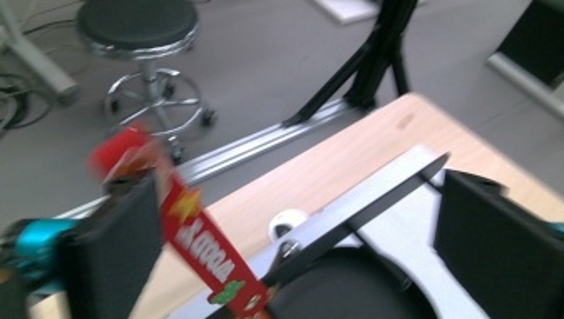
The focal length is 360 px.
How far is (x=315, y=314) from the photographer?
353 millimetres

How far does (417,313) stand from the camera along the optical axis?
363 millimetres

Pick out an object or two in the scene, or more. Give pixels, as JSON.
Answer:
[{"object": "red strap keychain", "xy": [206, 248]}]

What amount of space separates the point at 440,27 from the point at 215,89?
1460mm

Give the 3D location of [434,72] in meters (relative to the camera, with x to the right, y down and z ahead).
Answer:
(0.749, -0.430, 1.846)

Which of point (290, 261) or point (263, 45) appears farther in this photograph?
point (263, 45)

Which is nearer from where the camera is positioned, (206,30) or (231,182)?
(231,182)

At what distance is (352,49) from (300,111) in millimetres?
613

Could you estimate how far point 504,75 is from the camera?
1919 mm

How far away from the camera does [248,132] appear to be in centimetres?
135.3

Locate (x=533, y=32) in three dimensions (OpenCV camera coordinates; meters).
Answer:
(1.203, -0.611, 1.822)

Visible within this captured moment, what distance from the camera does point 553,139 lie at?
1649 millimetres

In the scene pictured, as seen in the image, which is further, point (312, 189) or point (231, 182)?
point (231, 182)

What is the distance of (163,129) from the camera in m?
1.235

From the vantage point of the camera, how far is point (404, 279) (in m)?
0.364

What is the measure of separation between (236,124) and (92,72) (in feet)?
2.102

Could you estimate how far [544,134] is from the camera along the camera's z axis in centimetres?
166.2

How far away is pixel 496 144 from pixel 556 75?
0.578 meters
